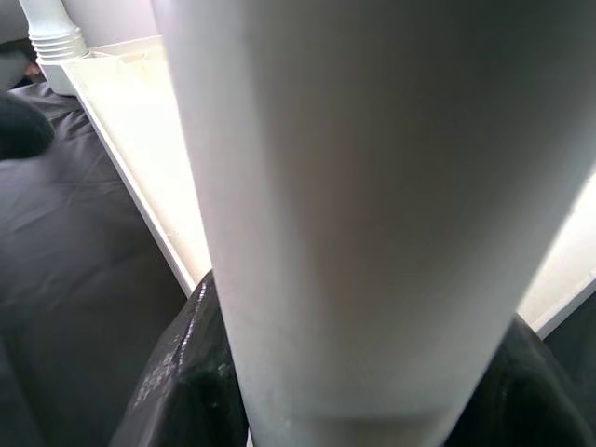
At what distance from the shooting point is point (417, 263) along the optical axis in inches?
2.10

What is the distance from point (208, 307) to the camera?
67 millimetres

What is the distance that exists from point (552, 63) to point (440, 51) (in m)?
0.013

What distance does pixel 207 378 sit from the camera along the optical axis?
58 mm

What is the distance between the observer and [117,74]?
38.6 centimetres

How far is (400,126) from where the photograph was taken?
0.148 ft

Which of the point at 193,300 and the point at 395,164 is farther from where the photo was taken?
the point at 193,300

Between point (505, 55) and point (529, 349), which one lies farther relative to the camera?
point (529, 349)

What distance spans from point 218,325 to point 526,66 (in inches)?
2.26

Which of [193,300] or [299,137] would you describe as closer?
[299,137]

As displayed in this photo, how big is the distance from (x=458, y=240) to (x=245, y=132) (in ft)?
0.108

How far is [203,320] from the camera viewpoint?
0.065 m

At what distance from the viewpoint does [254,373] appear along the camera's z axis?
0.062 m

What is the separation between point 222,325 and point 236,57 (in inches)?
1.67

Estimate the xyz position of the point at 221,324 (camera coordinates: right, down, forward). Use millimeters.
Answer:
(-13, 18, 64)

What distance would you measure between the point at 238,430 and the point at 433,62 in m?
0.062

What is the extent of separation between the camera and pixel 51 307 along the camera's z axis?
0.688ft

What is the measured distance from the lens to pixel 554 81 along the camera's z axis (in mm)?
44

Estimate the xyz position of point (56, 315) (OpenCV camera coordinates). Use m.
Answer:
(-0.133, 0.053, 0.206)

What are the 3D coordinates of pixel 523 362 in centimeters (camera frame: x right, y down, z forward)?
(3.6, 2.3, 6.1)

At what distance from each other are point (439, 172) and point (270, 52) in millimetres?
25
